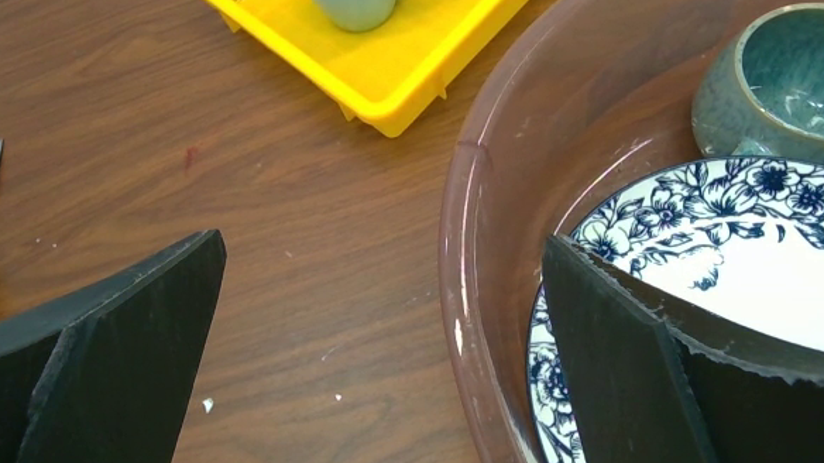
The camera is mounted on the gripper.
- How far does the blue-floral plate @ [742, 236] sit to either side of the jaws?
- 17.8cm right to line up with the blue-floral plate @ [742, 236].
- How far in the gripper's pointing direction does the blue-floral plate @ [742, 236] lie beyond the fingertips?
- 7.3cm more.
